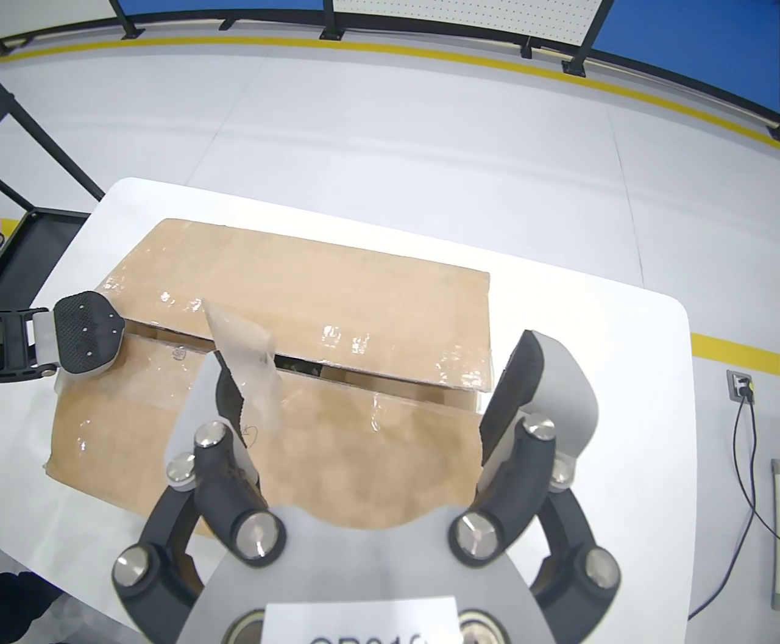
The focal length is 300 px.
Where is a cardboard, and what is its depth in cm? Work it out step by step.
Location: (378, 314)
Opposite edges: (115, 267), (489, 333)
Apparent size = sqrt((489 - 115)^2 + (333 - 267)^2) = 380 px
Physical size: about 32.1 cm
Depth = focal length * physical size / apparent size = 300 * 32.1 / 380 = 25.3 cm
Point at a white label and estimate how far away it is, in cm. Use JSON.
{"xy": [402, 620], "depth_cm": 5.1}
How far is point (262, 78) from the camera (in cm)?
151.5
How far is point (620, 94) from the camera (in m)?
1.64
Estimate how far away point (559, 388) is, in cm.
7.8
